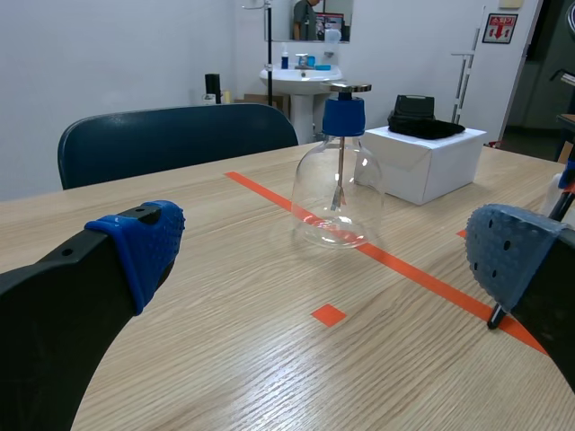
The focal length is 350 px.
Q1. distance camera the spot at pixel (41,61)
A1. Approximately 120.3 cm.

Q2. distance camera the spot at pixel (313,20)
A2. Approximately 268.0 cm.

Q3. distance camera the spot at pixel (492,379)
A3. Approximately 21.8 cm.

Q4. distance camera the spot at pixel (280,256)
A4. Approximately 34.1 cm.

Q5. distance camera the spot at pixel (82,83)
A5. Approximately 131.5 cm.

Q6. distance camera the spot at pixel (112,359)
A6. Approximately 22.4 cm.

